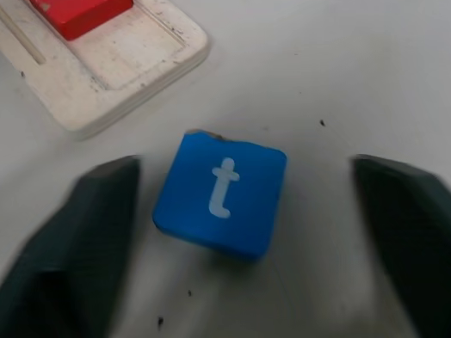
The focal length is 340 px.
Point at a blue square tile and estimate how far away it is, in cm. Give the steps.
Location: (217, 204)
Edges: (167, 178), (276, 208)
Span in the image = √((276 − 167)² + (208 − 178)²) = 113 px
Real span ≈ 3.1 cm
Distance from the camera = focal length × real span / span in the image = 340 × 3.1 / 113 = 9.3 cm
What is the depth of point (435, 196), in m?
0.07
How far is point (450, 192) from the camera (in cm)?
7.2
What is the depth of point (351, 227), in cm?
9.6
